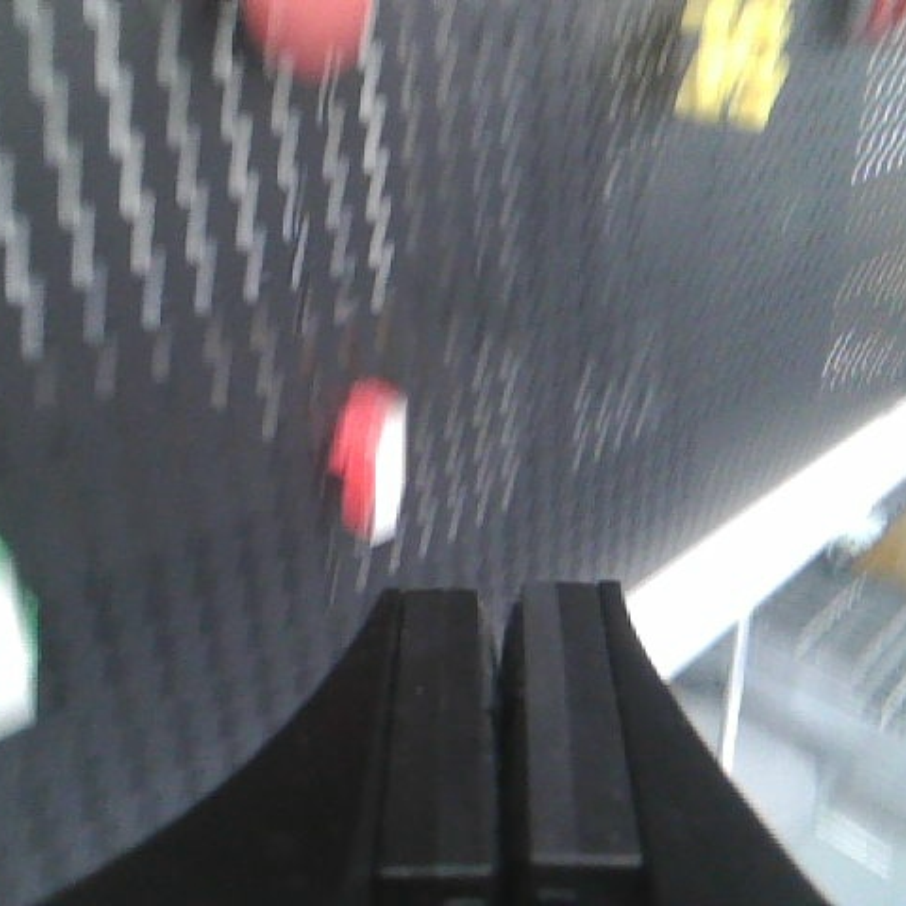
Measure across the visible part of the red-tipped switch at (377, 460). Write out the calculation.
Real size ~ 2.7 cm
Edge pixels: (329, 459), (404, 462)
Size in the image = sqrt((404 - 329)**2 + (462 - 459)**2) = 75 px
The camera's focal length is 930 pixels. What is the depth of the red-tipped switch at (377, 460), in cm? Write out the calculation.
Distance = focal length * real size / size in the image = 930 * 2.7 / 75 = 33.5 cm
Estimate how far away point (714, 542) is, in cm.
57.3
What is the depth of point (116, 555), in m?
0.276
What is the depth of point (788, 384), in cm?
57.9
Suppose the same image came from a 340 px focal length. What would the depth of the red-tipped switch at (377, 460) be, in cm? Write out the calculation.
Distance = focal length * real size / size in the image = 340 * 2.7 / 75 = 12.2 cm
